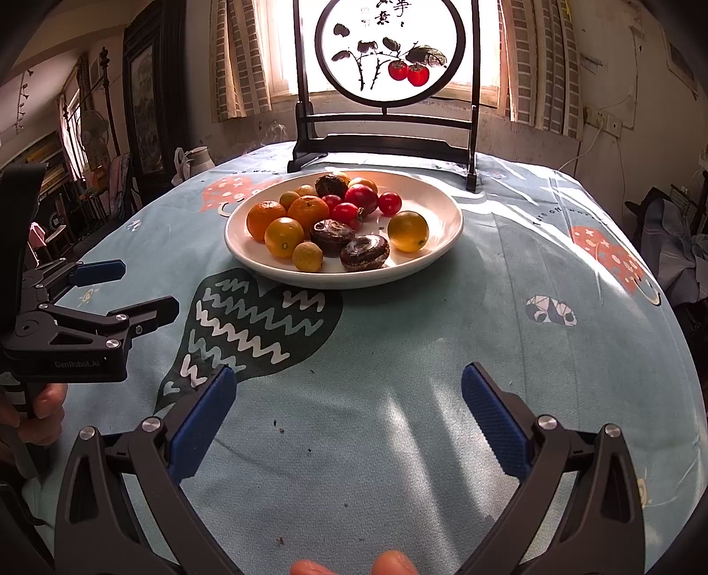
Do you know how wide the yellow-green fruit is (cm)?
Looks like 3.9 cm.
Tell me how far into the scene the yellow-green fruit sits, measured from the camera. I need it in cm.
Around 23.7 cm.
